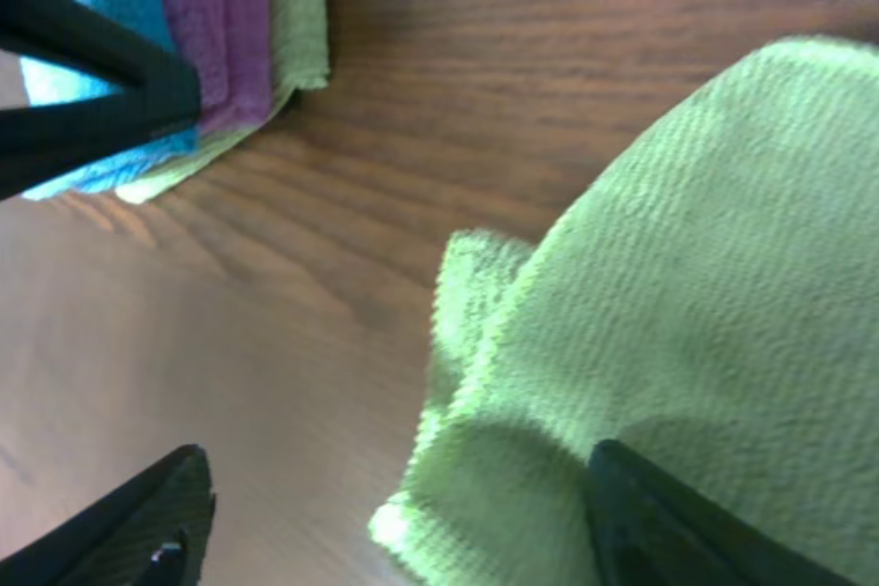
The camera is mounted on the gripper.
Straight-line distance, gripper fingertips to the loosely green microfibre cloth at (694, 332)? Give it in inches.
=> The fingertips are 2 in from the loosely green microfibre cloth at (694, 332).
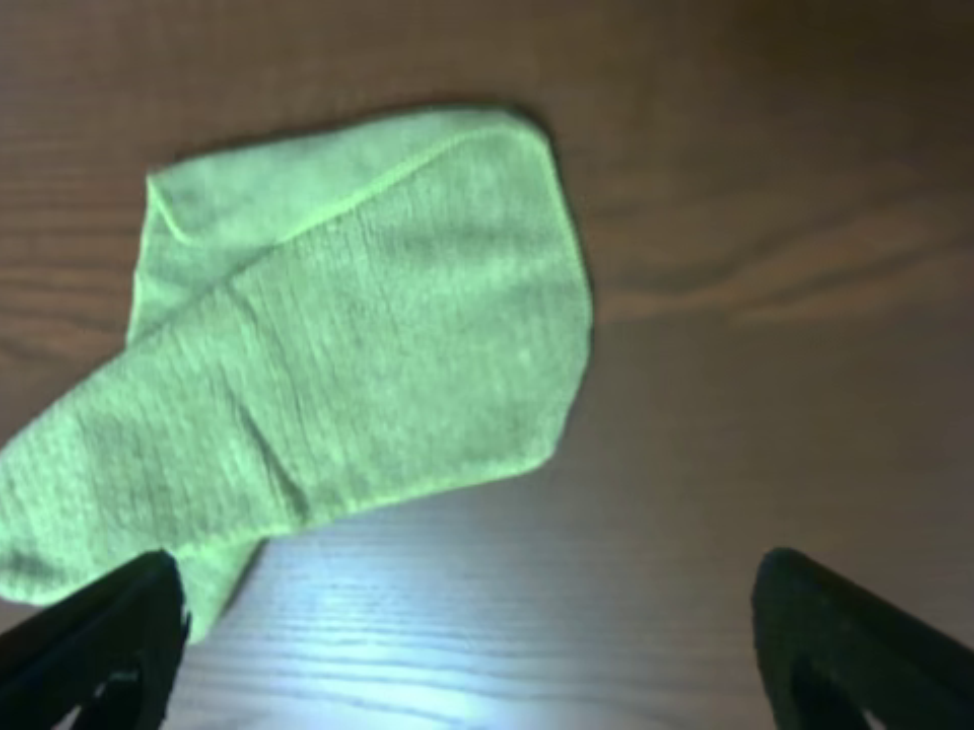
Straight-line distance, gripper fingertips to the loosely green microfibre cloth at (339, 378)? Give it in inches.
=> The fingertips are 8 in from the loosely green microfibre cloth at (339, 378).
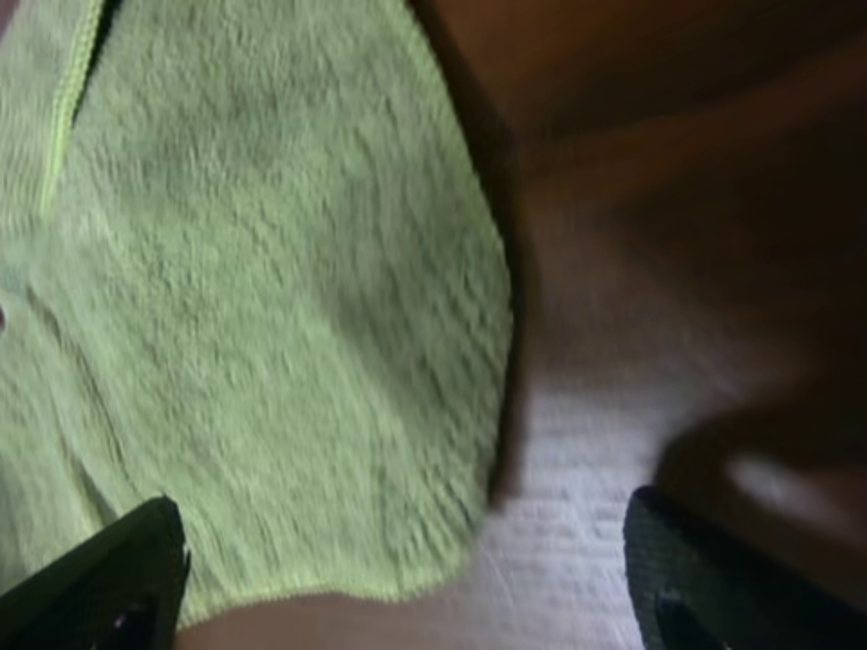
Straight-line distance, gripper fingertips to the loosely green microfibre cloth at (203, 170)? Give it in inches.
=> The fingertips are 3 in from the loosely green microfibre cloth at (203, 170).
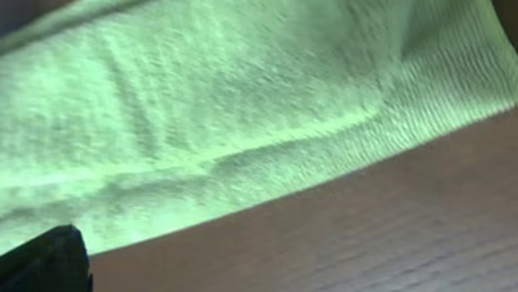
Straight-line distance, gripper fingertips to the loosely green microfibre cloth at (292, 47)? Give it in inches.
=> The fingertips are 5 in from the loosely green microfibre cloth at (292, 47).
